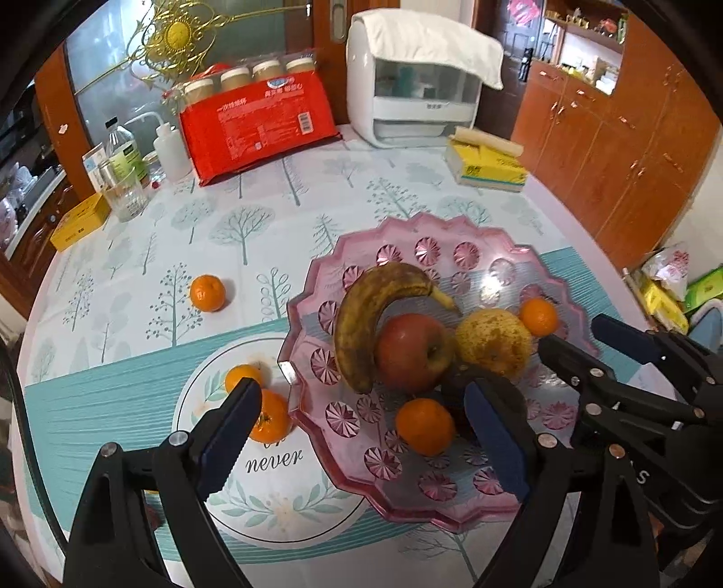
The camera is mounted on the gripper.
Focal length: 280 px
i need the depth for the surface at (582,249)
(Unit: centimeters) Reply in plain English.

The distance from the camera to the surface at (582,249) is 36 centimeters.

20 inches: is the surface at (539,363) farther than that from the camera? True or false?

false

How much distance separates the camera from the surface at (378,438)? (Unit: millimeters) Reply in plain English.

The range from the camera to the surface at (378,438) is 187 millimeters.

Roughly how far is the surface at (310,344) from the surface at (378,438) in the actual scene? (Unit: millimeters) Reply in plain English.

As the crow flies, the surface at (310,344) to the surface at (378,438) is 85 millimeters.

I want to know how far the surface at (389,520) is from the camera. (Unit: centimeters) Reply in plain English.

In camera coordinates, the surface at (389,520) has a depth of 12 centimeters.

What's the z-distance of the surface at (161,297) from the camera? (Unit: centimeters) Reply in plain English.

The camera sees the surface at (161,297) at a depth of 29 centimeters.

